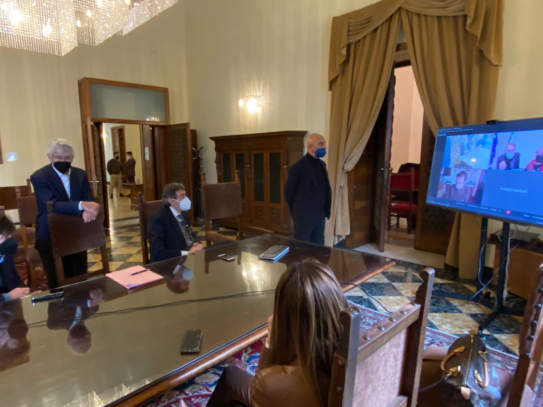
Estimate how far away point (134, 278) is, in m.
1.77
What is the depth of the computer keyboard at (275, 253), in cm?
207.4
